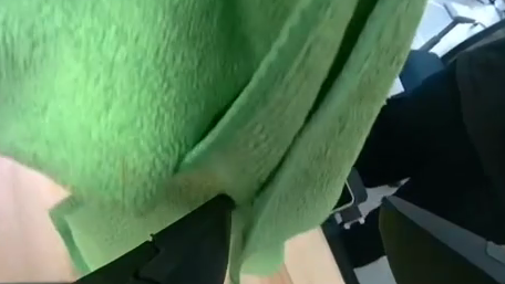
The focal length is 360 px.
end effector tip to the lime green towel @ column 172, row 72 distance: 5.6 cm
